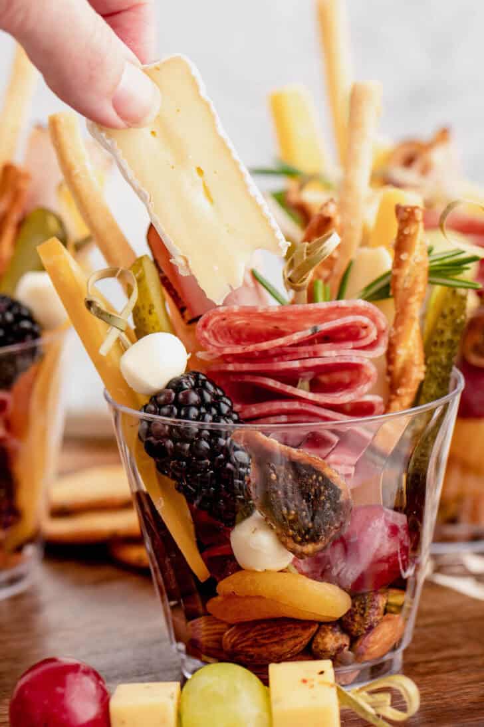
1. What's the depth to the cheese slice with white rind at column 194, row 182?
32.1 centimeters
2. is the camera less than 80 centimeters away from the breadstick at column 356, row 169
yes
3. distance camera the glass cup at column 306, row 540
30.2 centimeters
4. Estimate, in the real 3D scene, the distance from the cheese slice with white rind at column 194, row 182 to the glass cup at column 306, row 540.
8.8 centimeters
